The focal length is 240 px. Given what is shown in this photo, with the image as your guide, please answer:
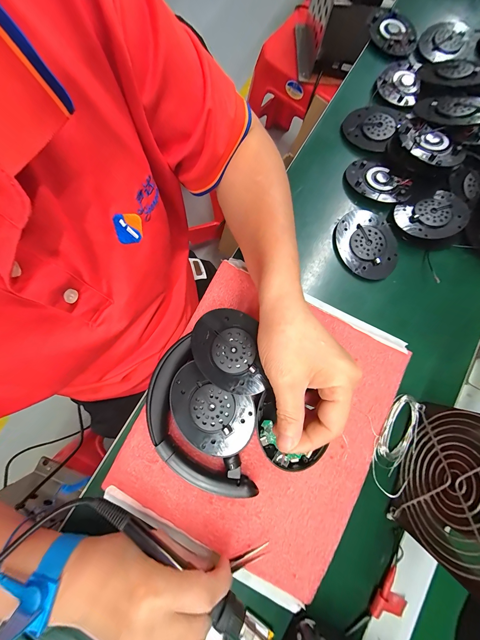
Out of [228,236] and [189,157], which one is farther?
[228,236]

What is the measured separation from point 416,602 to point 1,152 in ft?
1.523

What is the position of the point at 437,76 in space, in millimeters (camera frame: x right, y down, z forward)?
(254, -313, 312)

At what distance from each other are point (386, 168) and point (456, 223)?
104 millimetres

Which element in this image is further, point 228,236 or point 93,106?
point 228,236

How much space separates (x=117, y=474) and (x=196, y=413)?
0.106 metres

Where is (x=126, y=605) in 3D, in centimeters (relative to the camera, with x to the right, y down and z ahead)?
(-8.2, 20.4, 17.4)

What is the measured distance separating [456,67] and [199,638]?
2.129ft

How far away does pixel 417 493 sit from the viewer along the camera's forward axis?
221 mm

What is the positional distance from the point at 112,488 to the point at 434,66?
63.1 cm

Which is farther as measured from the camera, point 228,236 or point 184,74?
point 228,236

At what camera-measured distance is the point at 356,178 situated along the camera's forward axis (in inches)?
11.95

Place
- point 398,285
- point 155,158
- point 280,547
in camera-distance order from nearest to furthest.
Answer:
point 155,158, point 280,547, point 398,285

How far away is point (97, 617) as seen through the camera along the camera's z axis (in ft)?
0.593

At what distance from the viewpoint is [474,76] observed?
0.300 metres

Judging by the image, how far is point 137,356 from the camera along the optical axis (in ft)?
1.146

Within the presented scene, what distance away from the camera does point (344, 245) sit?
0.288 m

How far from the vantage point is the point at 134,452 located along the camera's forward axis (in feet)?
0.792

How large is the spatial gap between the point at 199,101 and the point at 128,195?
94 millimetres

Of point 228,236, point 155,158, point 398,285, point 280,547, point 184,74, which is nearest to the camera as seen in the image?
point 184,74

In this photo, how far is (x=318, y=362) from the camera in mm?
164

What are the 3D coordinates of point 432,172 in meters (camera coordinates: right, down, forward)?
(0.228, -0.174, 0.286)

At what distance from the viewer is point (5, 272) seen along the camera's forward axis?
5.74 inches
